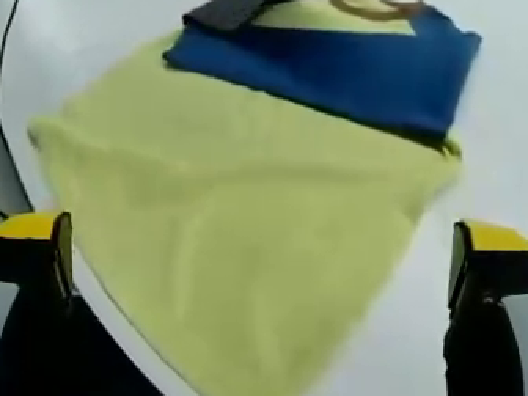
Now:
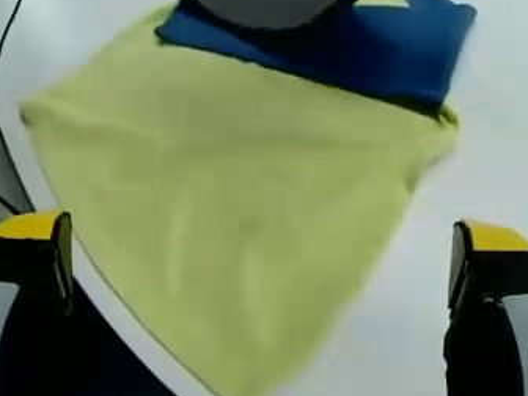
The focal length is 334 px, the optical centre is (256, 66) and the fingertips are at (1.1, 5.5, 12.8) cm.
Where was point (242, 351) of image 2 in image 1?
[249, 375]
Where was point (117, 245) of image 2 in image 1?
[125, 268]
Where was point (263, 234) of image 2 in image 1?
[269, 260]
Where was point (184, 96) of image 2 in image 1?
[191, 121]
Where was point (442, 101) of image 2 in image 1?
[446, 132]
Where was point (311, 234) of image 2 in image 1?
[317, 262]
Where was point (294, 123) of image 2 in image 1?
[299, 151]
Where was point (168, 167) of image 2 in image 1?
[176, 192]
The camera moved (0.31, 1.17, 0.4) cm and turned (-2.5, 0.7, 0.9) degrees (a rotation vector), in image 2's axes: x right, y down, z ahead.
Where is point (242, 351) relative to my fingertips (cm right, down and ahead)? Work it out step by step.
Same point in image 1: (249, 375)
Lens distortion: too large to triangulate
Depth ≈ 12.7 cm
Right of the camera ≈ -0.8 cm
Down from the camera ≈ 14.9 cm
From the fingertips = (right, down, depth) - fingertips = (-0.8, 14.9, 12.7) - (1.1, 5.5, 12.8) = (-1.9, 9.4, -0.1) cm
Would the fingertips close on that exact spot? no
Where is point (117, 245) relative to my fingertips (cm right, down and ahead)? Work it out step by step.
Same point in image 1: (125, 268)
Lens distortion: too large to triangulate
Depth ≈ 18.4 cm
Right of the camera ≈ -9.2 cm
Down from the camera ≈ 11.9 cm
From the fingertips = (right, down, depth) - fingertips = (-9.2, 11.9, 18.4) - (1.1, 5.5, 12.8) = (-10.3, 6.4, 5.6) cm
Would the fingertips close on that exact spot? no
